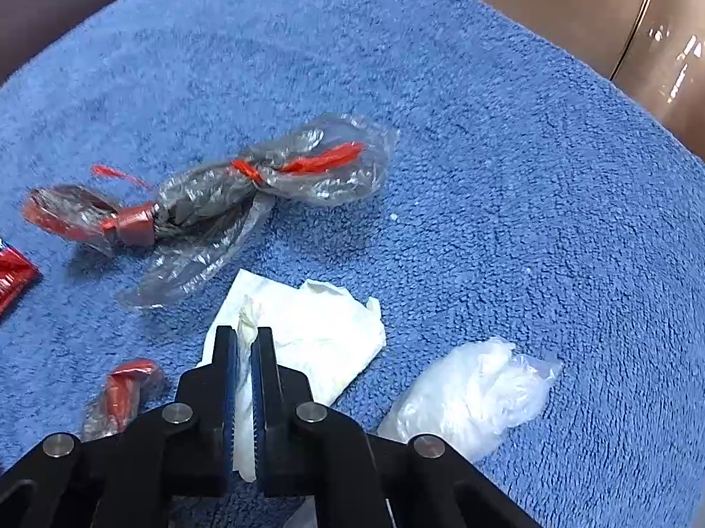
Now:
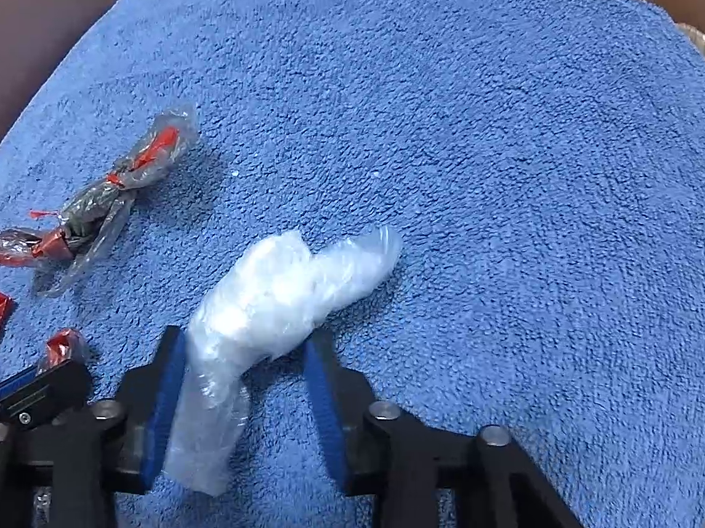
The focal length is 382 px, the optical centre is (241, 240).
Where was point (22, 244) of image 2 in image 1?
[91, 213]
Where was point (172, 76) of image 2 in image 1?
[307, 63]
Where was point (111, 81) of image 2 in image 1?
[214, 35]
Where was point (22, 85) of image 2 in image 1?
[77, 0]
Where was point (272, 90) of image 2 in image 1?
[433, 134]
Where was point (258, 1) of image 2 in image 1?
[408, 21]
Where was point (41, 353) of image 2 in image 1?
[79, 358]
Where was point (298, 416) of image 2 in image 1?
hidden
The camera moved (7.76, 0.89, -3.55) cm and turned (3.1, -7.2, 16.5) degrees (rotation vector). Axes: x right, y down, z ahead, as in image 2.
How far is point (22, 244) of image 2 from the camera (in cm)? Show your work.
Same point in image 1: (91, 213)
Lens distortion: too large to triangulate
Depth ≈ 18.1 cm
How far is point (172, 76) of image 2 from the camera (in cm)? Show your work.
Same point in image 1: (307, 63)
Lens distortion: too large to triangulate
Depth ≈ 23.3 cm
